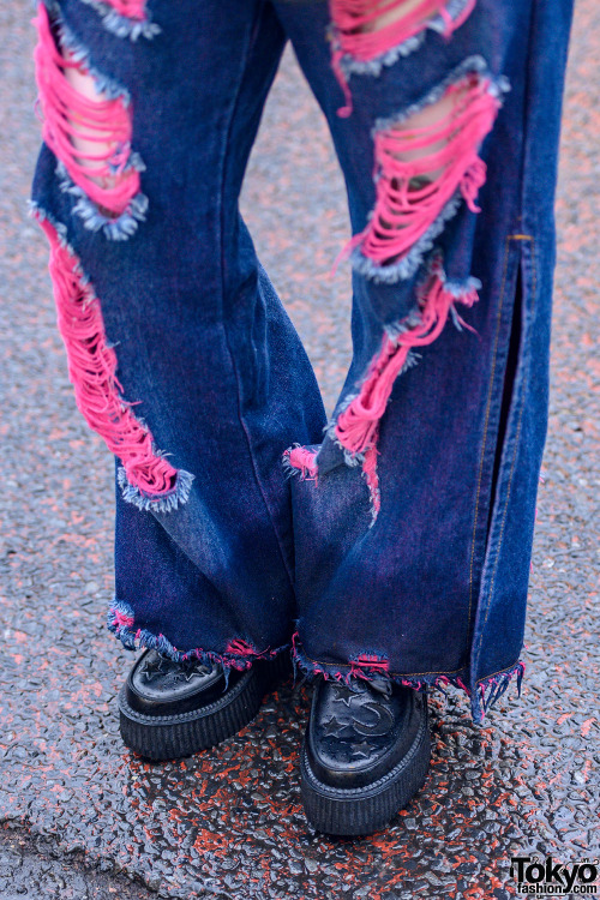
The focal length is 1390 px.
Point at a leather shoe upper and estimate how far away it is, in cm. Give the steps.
Position in the image: (361, 730)
Edges: (310, 762), (417, 693)
Size in the image = √((417 − 310)² + (762 − 693)²) = 127 px
Actual size ≈ 11.1 cm
Depth = focal length × actual size ÷ size in the image = 1390 × 11.1 ÷ 127 = 121.5 cm
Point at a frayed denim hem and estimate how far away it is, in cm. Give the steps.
Position in the image: (417, 682)
Edges: (292, 660), (520, 694)
Size in the image = √((520 − 292)² + (694 − 660)²) = 231 px
Actual size ≈ 20.2 cm
Depth = focal length × actual size ÷ size in the image = 1390 × 20.2 ÷ 231 = 121.5 cm
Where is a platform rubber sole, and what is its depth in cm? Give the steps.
Position in the image: (203, 719)
Edges: (129, 747), (291, 670)
Size in the image = √((291 − 129)² + (747 − 670)²) = 179 px
Actual size ≈ 16.3 cm
Depth = focal length × actual size ÷ size in the image = 1390 × 16.3 ÷ 179 = 126.6 cm
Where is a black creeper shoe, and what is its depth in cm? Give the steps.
Position in the image: (190, 703)
Edges: (120, 721), (288, 671)
Size in the image = √((288 − 120)² + (721 − 671)²) = 175 px
Actual size ≈ 15.9 cm
Depth = focal length × actual size ÷ size in the image = 1390 × 15.9 ÷ 175 = 126.3 cm
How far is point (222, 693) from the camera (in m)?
1.277
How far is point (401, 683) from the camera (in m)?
1.221
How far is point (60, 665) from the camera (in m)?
1.370
